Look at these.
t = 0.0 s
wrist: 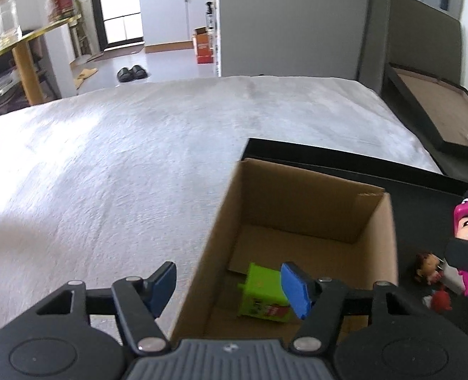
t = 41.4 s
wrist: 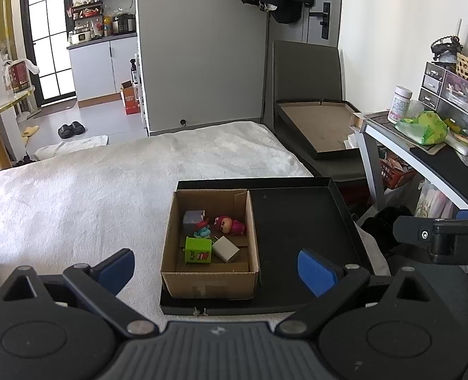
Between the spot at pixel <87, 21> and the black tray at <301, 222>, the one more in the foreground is the black tray at <301, 222>.
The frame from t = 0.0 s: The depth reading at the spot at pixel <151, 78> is 73 inches.
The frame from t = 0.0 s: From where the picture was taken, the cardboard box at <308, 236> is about 12 inches away.
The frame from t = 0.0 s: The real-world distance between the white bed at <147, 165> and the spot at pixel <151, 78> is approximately 69 inches.
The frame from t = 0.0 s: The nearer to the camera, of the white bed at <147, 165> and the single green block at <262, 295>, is the single green block.
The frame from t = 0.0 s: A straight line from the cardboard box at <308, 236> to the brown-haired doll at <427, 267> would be 6 inches long.
